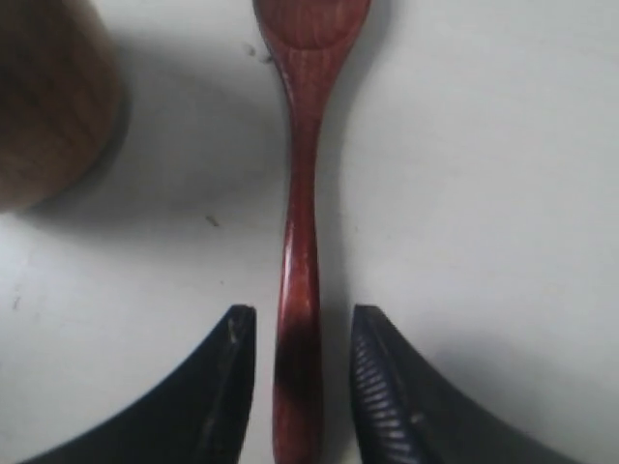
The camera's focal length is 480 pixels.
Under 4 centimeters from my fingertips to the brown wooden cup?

No

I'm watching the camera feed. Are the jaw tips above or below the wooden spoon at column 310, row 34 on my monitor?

Below

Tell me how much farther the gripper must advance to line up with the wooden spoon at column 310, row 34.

About 6.4 centimeters

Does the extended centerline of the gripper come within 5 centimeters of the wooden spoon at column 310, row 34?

No

